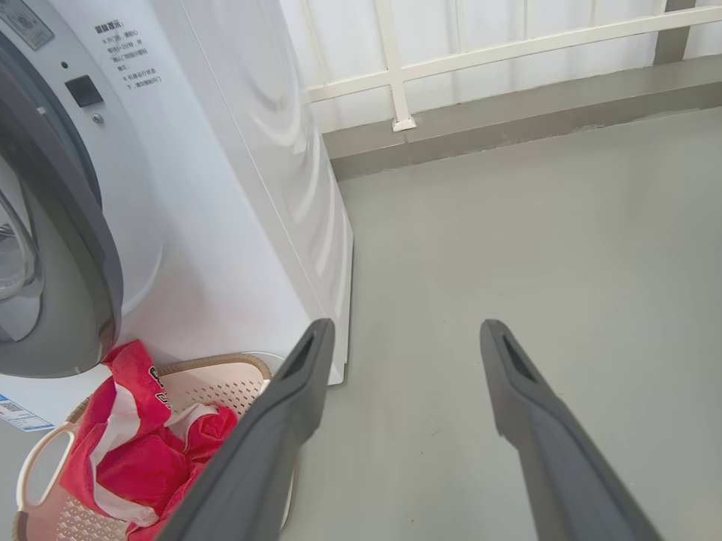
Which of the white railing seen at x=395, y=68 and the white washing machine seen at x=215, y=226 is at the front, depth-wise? The white washing machine
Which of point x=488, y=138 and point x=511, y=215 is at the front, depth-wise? Point x=511, y=215
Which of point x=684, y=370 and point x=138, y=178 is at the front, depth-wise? Point x=138, y=178
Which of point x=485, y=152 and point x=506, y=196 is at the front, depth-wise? Point x=506, y=196
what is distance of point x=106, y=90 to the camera 32.2 centimeters
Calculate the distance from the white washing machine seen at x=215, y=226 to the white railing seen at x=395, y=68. 88.0 centimeters
